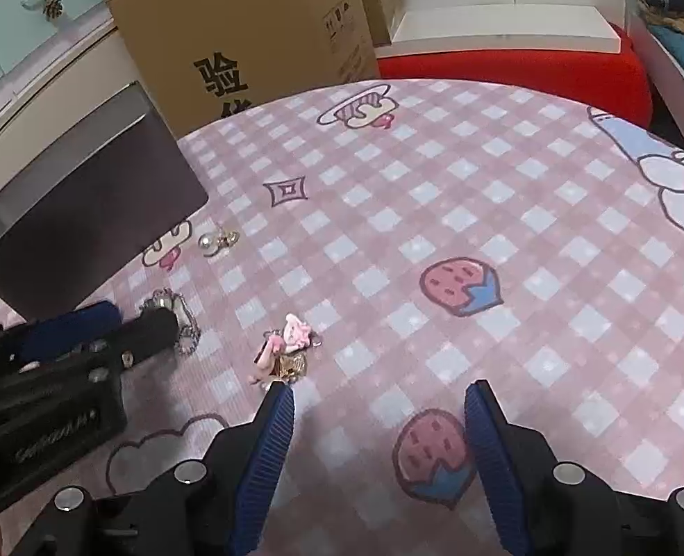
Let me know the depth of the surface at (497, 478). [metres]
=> 0.083
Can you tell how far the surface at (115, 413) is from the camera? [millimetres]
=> 110
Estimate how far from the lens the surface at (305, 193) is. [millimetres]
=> 222
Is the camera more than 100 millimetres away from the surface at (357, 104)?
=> yes
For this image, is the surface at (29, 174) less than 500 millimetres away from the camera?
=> yes
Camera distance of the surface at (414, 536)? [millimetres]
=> 112
